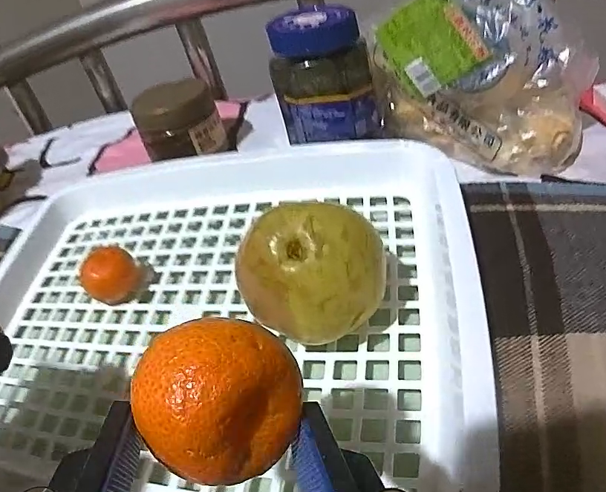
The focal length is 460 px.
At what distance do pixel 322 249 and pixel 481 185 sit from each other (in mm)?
183

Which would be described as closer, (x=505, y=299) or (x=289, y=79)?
(x=505, y=299)

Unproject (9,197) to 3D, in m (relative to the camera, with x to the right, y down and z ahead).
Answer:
(-0.332, -0.065, 0.445)

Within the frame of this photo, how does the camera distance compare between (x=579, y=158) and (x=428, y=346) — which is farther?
(x=579, y=158)

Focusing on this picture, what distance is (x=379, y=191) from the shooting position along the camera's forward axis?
0.307m

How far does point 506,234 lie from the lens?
0.274 m

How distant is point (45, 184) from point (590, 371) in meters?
0.519

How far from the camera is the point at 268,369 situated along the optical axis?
100 mm

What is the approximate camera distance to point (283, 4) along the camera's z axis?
4.477 feet

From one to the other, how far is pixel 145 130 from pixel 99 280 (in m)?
0.162

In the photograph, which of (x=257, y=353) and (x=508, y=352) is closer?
(x=257, y=353)

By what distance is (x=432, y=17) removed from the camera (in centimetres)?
28.3

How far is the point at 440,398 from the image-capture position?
19.3 cm

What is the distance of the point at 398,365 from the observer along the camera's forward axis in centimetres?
21.1

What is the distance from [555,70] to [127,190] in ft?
1.135

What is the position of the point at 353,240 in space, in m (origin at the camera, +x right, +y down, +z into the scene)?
(0.021, -0.003, 0.190)

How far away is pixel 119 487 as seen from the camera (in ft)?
0.269

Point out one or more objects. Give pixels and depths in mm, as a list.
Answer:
- large orange (217, 399): 93 mm
